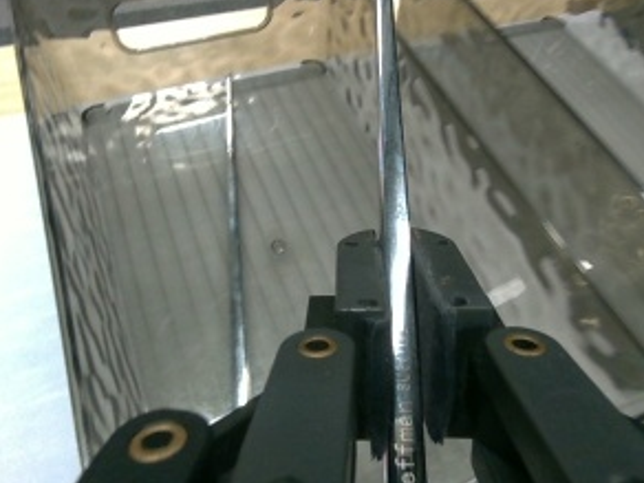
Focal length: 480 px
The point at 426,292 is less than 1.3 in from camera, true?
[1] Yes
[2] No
2

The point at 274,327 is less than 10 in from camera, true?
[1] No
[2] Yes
2

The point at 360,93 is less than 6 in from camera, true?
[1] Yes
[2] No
2

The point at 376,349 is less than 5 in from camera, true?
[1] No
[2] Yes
2

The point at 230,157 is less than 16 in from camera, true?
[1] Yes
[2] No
1

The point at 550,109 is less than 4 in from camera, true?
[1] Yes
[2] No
2

